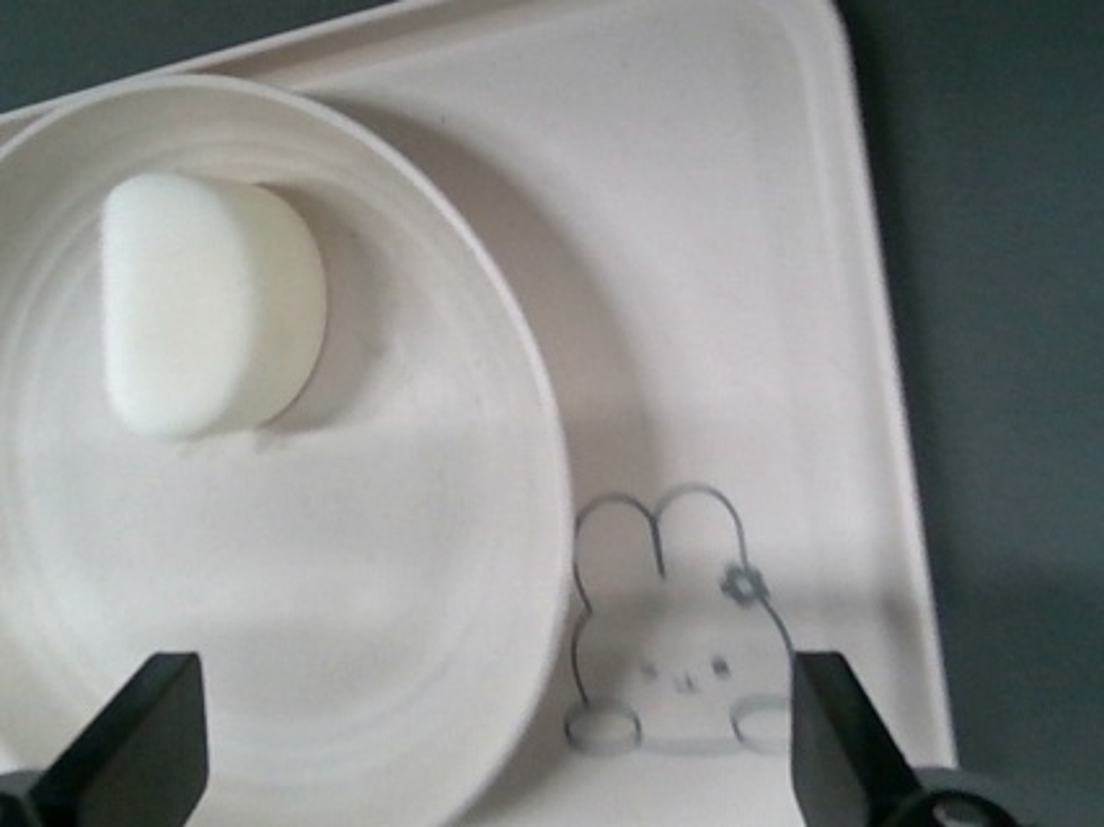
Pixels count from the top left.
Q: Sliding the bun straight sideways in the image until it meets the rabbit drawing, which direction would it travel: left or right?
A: right
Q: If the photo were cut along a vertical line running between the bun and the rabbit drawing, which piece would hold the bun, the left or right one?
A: left
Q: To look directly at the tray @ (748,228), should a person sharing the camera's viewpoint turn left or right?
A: right
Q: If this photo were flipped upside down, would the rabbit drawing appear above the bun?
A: yes
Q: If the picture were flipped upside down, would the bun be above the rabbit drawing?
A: no
